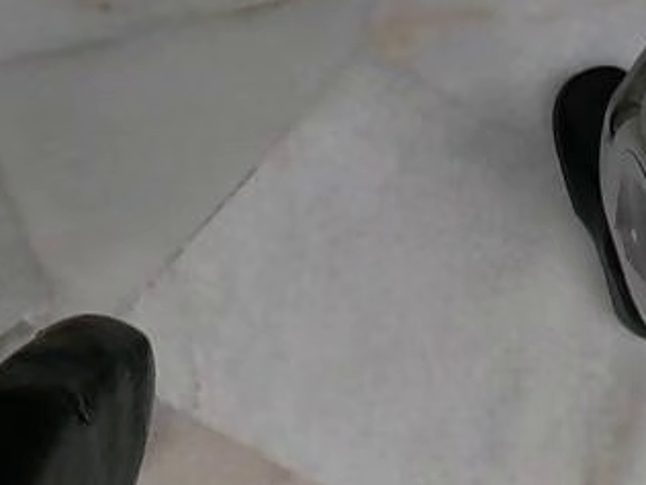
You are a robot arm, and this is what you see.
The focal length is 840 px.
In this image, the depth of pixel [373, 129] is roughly 605 millimetres.
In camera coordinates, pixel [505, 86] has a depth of 583 millimetres.
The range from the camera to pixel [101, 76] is 636 millimetres.
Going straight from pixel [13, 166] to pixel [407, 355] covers 336 millimetres.
